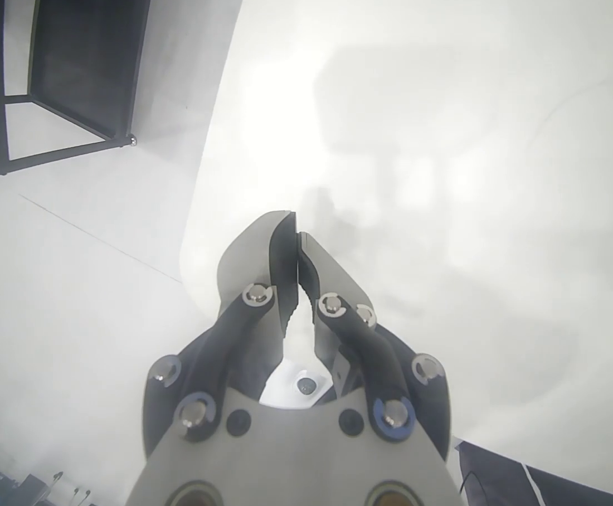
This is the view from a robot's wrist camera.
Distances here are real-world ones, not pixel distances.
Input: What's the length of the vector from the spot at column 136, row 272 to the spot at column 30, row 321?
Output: 94.8cm
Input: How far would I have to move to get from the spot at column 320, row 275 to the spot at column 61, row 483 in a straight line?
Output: 406.8cm
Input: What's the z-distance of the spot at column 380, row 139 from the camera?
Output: 12.1cm
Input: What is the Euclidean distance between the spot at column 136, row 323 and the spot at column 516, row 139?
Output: 153.2cm
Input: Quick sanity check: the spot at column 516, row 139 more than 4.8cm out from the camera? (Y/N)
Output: Y
